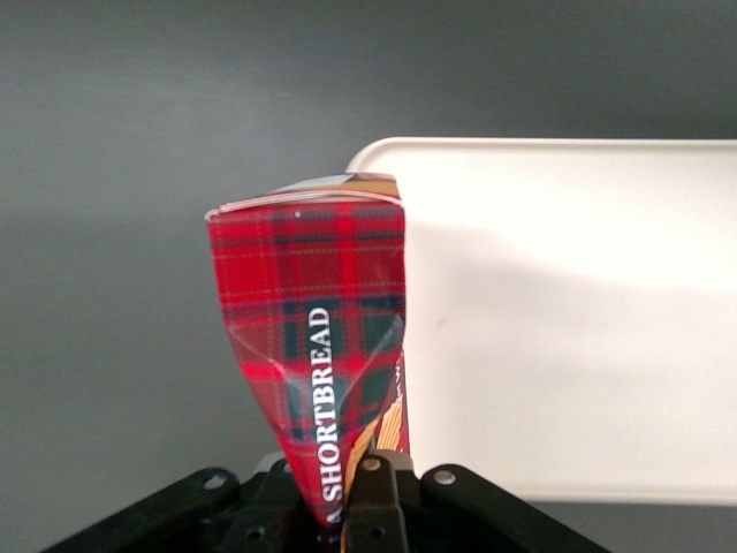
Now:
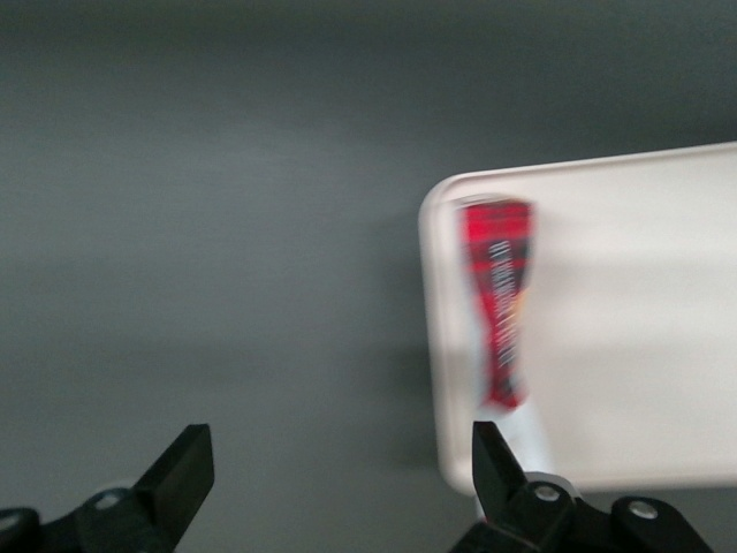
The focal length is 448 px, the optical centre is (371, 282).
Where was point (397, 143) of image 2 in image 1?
[325, 96]
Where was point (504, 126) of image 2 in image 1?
[446, 91]
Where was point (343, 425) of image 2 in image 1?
[238, 409]
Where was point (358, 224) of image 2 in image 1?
[273, 183]
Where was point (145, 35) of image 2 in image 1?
out of view
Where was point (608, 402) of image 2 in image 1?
[527, 408]
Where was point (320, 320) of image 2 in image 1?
hidden
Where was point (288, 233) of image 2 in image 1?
[192, 185]
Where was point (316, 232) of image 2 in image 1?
[224, 187]
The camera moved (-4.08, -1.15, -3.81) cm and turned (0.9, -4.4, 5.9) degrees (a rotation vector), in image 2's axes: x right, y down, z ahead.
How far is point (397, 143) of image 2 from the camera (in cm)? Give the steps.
Same point in image 1: (325, 96)
Lens distortion: small
With the camera's turn undone = (325, 96) rotated by (-0.9, 4.4, -5.9) degrees = (341, 109)
Disparity in x = 341 - 397 = -56 px
Pixels from centre = 341 - 371 = -30 px
Depth = (focal length * move right - pixels from centre * move ahead) / disparity = (448 * (-4.08) - (-30) * (-3.81)) / (-56) = (-1827.84 - 114.3) / (-56) = -1942.14 / (-56) = 34.7 cm
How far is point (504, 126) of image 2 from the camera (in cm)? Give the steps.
Same point in image 1: (446, 91)
Lens distortion: small
With the camera's turn undone = (446, 91) rotated by (-0.9, 4.4, -5.9) degrees = (461, 88)
Disparity in x = 461 - 504 = -43 px
Pixels from centre = 461 - 371 = 90 px
Depth = (focal length * move right - pixels from centre * move ahead) / disparity = (448 * (-4.08) - 90 * (-3.81)) / (-43) = (-1827.84 - (-342.9)) / (-43) = -1484.94 / (-43) = 34.5 cm
